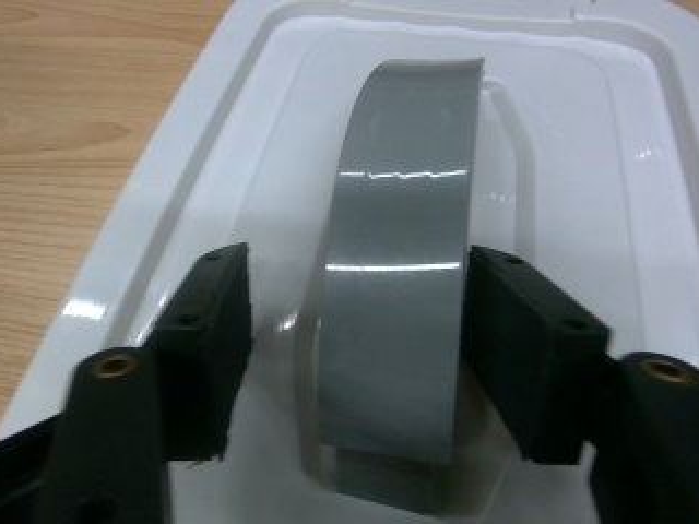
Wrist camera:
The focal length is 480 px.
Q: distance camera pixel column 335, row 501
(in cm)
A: 10.1
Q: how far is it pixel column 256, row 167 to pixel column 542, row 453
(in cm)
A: 11.2
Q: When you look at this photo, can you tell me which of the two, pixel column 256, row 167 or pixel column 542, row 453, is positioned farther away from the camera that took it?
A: pixel column 256, row 167
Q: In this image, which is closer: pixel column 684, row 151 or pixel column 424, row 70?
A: pixel column 424, row 70
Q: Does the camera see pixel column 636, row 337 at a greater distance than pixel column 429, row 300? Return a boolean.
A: true
